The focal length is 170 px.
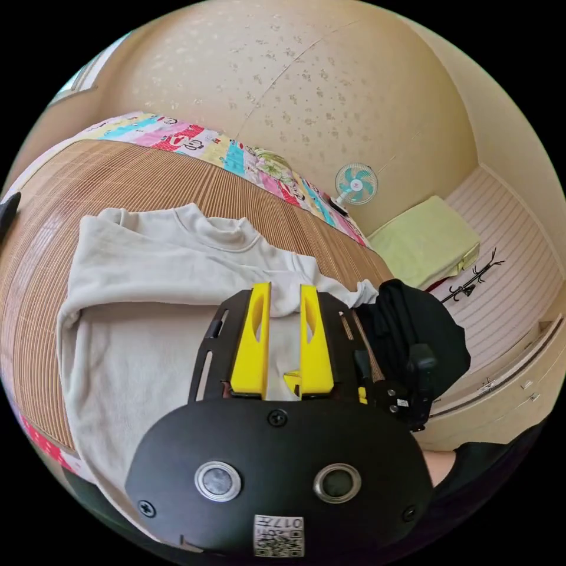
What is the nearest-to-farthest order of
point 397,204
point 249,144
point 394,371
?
point 394,371
point 249,144
point 397,204

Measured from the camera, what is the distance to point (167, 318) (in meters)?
0.174

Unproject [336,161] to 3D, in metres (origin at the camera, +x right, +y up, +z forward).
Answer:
(0.429, 1.100, 1.151)

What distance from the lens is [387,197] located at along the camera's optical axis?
144.8cm

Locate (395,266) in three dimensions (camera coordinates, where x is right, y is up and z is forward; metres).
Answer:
(1.223, 0.241, 1.616)

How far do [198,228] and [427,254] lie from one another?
79.76 inches

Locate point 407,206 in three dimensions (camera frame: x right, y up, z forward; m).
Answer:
(1.455, 0.986, 1.546)

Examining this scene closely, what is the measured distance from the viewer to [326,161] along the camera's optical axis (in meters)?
1.151

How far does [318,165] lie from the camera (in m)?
1.181

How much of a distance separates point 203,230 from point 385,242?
2.015 m

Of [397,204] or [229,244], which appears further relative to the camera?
[397,204]

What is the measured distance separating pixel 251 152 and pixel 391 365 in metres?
1.438

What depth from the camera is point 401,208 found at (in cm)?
156.3

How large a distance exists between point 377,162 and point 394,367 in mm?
1693

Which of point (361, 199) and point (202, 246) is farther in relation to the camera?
point (361, 199)

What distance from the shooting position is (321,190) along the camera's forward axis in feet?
4.479

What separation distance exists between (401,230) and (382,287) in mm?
1735

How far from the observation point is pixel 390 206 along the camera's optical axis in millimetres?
1546

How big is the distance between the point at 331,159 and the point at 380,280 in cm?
111.5

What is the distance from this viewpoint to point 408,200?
147.2 cm

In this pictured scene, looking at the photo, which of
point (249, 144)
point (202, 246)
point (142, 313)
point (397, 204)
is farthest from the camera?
point (397, 204)

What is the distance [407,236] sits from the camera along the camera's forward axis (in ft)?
5.059

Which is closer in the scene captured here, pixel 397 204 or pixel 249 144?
pixel 249 144
